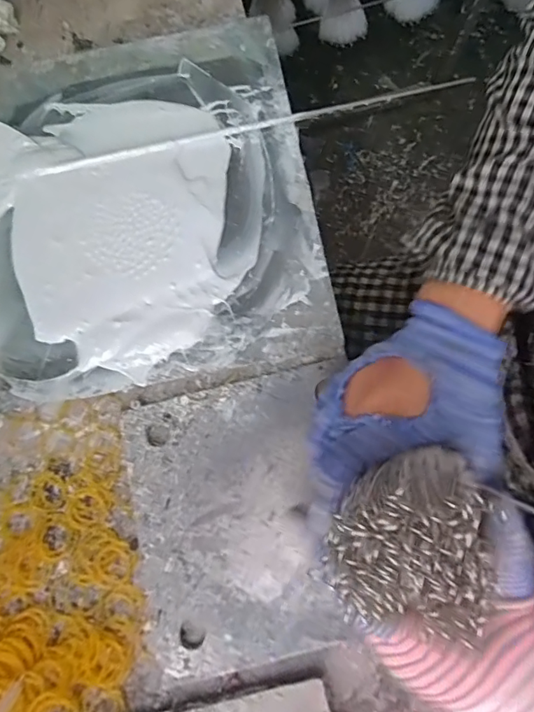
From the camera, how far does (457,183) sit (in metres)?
0.332

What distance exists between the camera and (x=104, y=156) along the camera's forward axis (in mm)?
433

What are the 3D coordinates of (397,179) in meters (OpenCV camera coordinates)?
(0.318, -0.438, 1.148)

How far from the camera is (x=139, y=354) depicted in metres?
0.417

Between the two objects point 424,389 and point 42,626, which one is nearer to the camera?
point 424,389

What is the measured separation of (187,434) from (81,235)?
0.656 feet

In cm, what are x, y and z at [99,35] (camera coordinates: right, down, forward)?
(-17.8, -34.0, 46.3)

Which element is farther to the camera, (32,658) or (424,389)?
(32,658)

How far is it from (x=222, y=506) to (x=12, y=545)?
0.166 m

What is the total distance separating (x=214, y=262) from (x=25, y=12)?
35.7 centimetres

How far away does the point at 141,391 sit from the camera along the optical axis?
421 mm

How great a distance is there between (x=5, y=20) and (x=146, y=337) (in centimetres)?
37.0

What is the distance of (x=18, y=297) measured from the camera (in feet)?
1.402

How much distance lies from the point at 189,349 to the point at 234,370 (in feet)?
0.138

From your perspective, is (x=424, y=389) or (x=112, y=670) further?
(x=112, y=670)

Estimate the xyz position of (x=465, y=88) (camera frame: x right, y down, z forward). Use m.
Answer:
(0.492, -0.666, 1.130)

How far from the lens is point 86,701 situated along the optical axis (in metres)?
0.395

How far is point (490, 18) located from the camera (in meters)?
1.158

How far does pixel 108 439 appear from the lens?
417mm

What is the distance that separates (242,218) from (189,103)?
135 mm

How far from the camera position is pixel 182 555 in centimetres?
40.1
